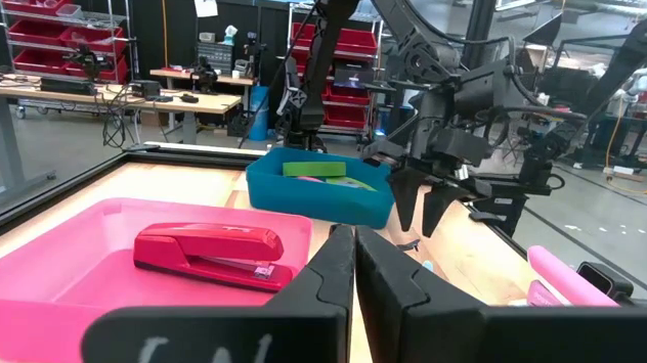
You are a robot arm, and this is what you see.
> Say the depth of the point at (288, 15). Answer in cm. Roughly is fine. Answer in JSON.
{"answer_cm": 405}
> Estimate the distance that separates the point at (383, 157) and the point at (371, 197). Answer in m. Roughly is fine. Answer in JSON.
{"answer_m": 0.10}
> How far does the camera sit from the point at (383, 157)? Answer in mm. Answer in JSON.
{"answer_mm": 435}
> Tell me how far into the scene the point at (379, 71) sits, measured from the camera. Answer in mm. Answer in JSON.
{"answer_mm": 4005}
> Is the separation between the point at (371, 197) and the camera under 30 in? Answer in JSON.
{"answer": true}
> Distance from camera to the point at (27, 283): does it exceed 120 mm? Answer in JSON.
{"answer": true}
